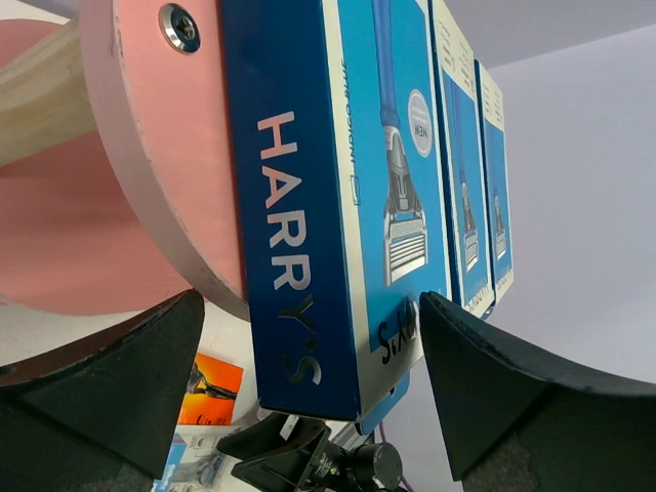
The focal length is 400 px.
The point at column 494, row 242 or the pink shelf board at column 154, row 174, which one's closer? pink shelf board at column 154, row 174
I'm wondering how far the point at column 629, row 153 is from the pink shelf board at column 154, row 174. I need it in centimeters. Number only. 80.2
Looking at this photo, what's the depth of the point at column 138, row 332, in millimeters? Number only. 100
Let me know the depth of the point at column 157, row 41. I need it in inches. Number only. 4.0
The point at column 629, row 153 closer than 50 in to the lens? yes
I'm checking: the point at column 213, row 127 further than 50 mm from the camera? yes
